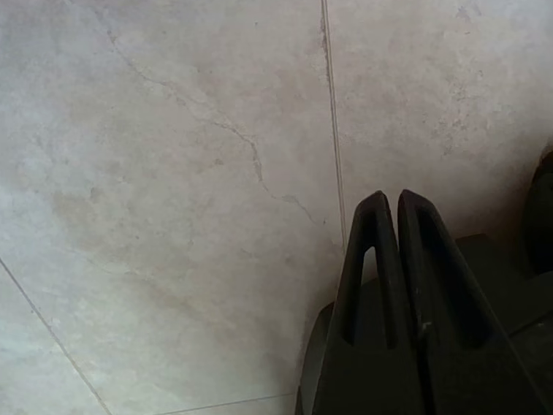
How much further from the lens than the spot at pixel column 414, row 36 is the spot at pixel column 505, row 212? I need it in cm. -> 8.0cm.
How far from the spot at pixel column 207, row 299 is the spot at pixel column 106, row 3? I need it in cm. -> 27.0cm.
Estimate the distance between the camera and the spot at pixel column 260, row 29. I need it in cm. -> 33.0cm.
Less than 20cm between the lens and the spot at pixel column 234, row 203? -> Nope.
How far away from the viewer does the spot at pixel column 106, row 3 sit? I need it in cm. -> 33.4cm.
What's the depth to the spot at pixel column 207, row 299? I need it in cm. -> 47.9cm.
